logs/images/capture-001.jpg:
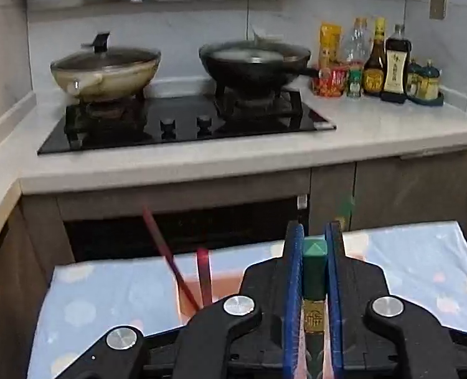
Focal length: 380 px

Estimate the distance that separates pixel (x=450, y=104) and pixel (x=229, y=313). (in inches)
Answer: It comes to 53.1 in.
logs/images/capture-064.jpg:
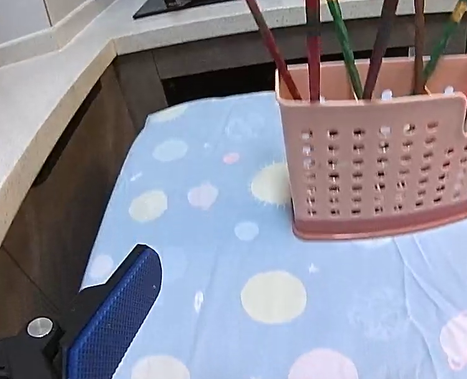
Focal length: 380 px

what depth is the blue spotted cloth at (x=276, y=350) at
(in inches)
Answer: Roughly 10.9 in from the viewpoint.
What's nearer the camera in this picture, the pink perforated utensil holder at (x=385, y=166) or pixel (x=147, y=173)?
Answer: Closer: the pink perforated utensil holder at (x=385, y=166)
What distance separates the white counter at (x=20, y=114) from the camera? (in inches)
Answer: I'd say 21.5 in.
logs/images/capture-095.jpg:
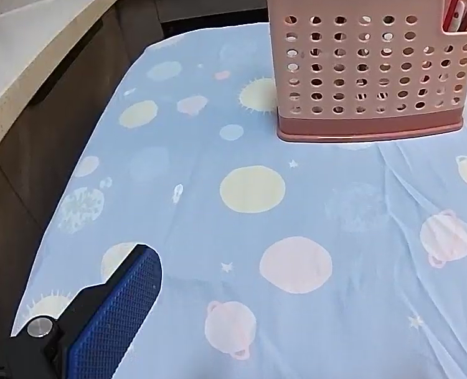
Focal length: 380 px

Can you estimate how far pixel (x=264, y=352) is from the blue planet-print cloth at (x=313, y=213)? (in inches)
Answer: They're about 4.5 in apart.
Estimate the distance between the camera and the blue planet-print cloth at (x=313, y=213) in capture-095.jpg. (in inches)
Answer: The camera is 11.3 in from the blue planet-print cloth at (x=313, y=213) in capture-095.jpg.
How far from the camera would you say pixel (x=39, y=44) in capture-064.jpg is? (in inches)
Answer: The depth is 29.5 in.
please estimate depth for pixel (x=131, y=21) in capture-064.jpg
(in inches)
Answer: Somewhere near 31.7 in.
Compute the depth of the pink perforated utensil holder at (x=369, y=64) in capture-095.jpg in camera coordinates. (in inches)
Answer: The pink perforated utensil holder at (x=369, y=64) in capture-095.jpg sits about 11.0 in away.
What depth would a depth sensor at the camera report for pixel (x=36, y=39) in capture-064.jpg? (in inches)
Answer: It's 29.1 in away.
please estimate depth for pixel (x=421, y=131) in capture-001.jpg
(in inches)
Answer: Depth: 36.4 in.
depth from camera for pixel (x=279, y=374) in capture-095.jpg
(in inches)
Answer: Roughly 8.3 in.
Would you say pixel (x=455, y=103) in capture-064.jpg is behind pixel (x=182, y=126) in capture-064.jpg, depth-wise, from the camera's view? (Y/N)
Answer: N
